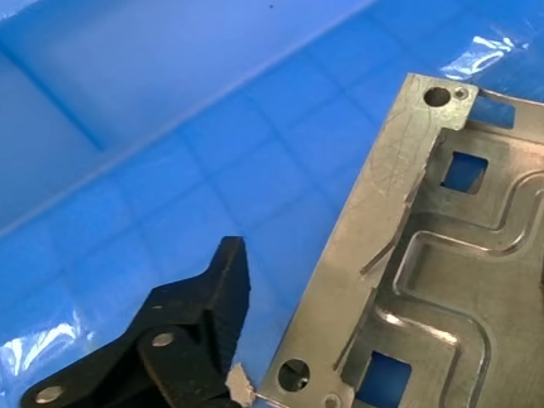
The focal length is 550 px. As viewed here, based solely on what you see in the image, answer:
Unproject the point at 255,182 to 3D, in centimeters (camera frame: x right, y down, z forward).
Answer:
(-0.7, -1.0, 26.3)

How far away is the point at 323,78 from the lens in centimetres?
28.5

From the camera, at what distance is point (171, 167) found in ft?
0.95

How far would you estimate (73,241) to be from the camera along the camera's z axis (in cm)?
28.3

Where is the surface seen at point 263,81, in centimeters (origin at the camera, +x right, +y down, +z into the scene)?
(-0.4, -6.5, 29.9)

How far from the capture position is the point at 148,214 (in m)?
0.28

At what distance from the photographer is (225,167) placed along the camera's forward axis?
27.4cm

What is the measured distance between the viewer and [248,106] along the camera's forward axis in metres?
0.29

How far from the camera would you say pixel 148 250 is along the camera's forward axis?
26.3 centimetres

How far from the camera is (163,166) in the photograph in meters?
0.29

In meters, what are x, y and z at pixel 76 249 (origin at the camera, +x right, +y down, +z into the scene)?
(-0.092, 0.022, 0.280)

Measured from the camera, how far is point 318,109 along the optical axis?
0.902ft
